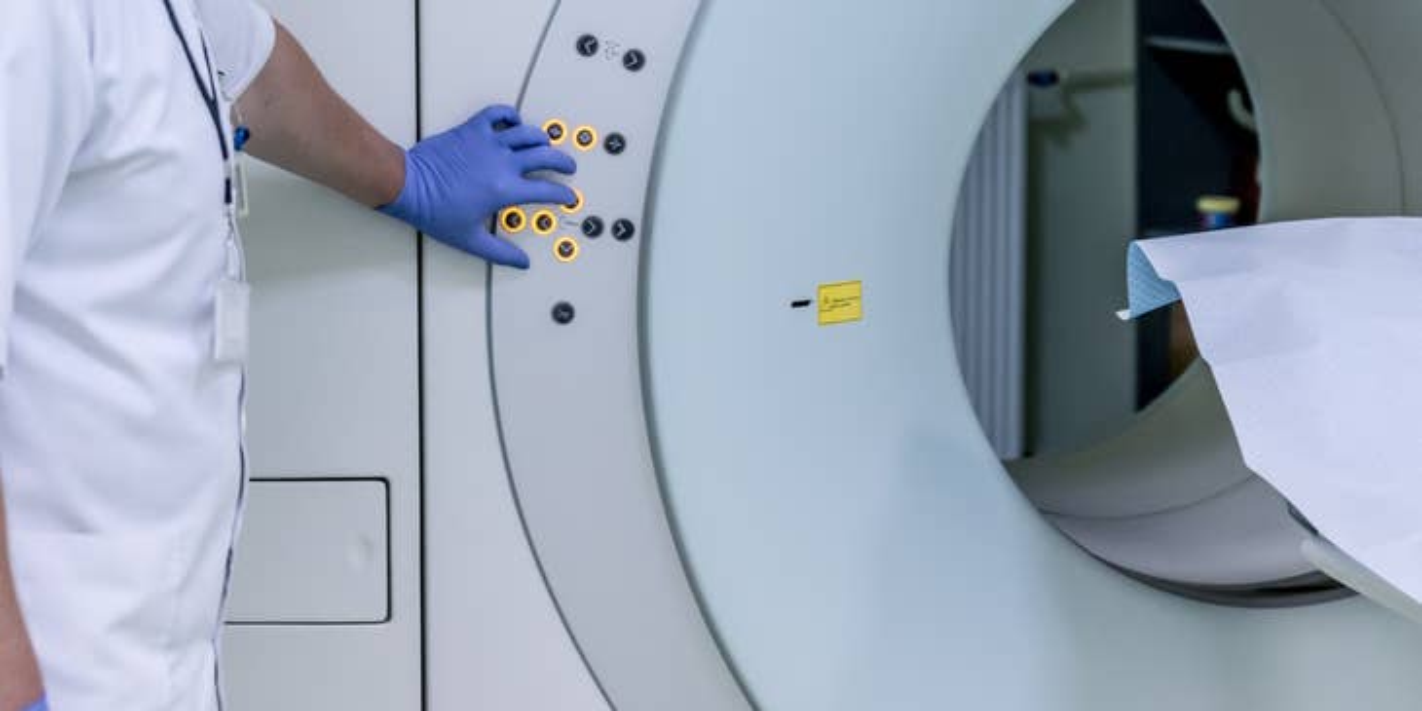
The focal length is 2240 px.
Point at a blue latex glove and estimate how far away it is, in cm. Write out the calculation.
Position in the image: (480, 182)
Endpoints: (394, 217), (560, 150)
Size in pixels = √((560 - 394)² + (217 - 150)²) = 179 px
Actual size ≈ 18.0 cm
Depth = focal length · actual size / size in pixels = 2240 · 18.0 / 179 = 225.3 cm
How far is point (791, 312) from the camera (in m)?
2.30
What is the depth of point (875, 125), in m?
2.31
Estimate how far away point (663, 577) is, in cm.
232.4
